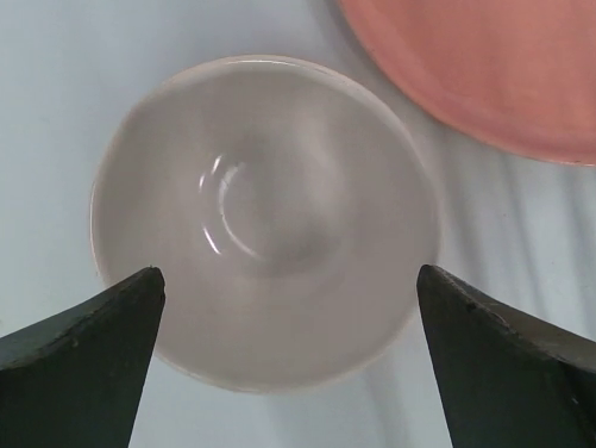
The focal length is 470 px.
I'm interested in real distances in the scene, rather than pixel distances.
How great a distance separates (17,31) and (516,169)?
25.2cm

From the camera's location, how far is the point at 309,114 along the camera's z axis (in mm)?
197

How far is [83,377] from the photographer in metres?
0.095

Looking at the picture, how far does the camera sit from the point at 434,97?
0.578 ft

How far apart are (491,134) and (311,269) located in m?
0.094

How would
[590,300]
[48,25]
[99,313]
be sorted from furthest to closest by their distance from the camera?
1. [48,25]
2. [590,300]
3. [99,313]

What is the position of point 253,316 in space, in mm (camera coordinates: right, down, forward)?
(-20, 42, 212)

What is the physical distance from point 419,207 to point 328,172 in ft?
0.134

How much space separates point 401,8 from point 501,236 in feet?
0.314

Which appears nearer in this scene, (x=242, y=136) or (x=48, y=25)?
(x=242, y=136)

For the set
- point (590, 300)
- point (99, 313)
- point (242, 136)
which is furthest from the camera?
point (242, 136)

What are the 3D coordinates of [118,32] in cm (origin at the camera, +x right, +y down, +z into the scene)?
(-8.6, -9.2, 22.1)

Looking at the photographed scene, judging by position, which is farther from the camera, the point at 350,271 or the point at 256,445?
the point at 256,445

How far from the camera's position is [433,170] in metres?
0.187

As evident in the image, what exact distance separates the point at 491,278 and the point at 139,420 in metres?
0.208

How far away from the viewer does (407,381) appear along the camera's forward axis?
0.684ft

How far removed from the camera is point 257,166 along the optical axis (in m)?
0.211

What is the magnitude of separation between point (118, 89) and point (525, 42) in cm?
18.1

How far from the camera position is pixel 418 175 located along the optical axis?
18.9cm

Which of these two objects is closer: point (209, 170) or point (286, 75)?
point (286, 75)

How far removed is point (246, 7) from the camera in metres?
0.198

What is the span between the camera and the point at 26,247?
0.268m

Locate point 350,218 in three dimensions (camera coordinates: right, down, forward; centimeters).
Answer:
(2.3, -0.2, 20.2)
